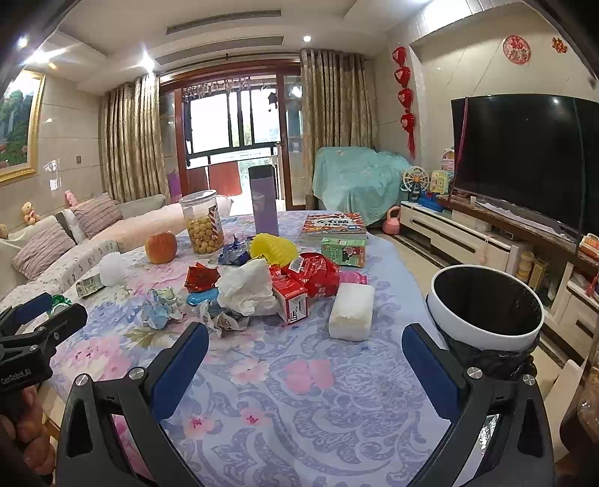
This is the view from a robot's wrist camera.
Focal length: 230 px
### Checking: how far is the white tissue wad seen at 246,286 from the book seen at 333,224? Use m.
0.333

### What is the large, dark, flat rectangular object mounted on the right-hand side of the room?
A television

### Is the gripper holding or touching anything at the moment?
No, the gripper in front is open and there is nothing between its jaws.

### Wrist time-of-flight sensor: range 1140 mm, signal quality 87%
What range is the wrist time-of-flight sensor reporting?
It is reporting a range of 1140 mm.

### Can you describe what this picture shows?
A living room seen from over a table with a floral cloth, with crumpled wrappers, fruit and other small items on it, a bin to the right and curtained glass doors at the back.

